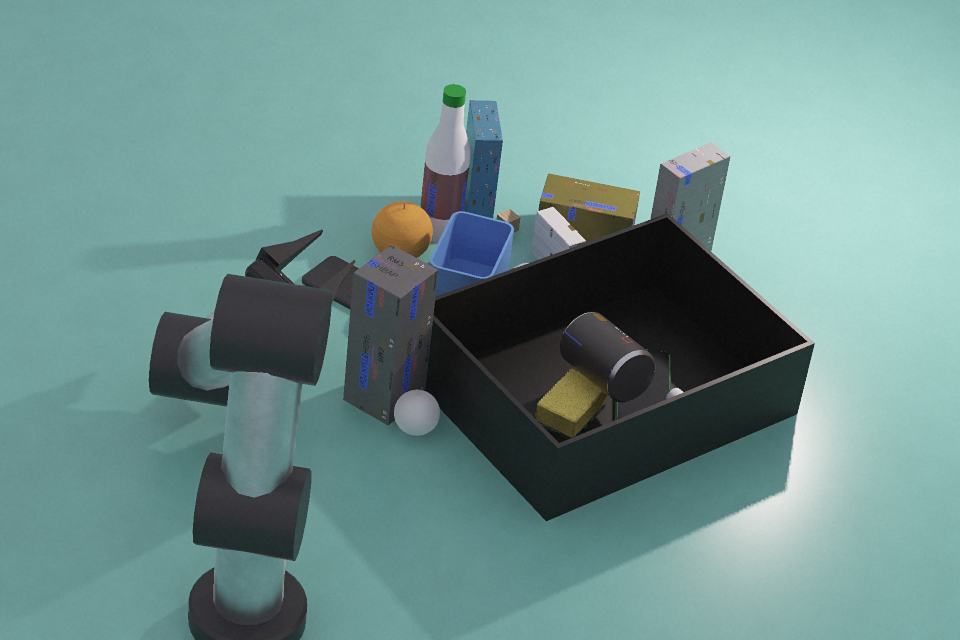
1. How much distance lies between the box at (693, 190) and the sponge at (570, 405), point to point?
0.4 m
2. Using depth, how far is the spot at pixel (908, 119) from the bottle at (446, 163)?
0.8 m
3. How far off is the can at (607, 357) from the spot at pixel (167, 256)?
0.6 m
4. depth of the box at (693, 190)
3.1 m
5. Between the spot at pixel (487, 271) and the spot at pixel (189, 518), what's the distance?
0.6 m
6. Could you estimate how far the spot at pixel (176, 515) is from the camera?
2.8 m
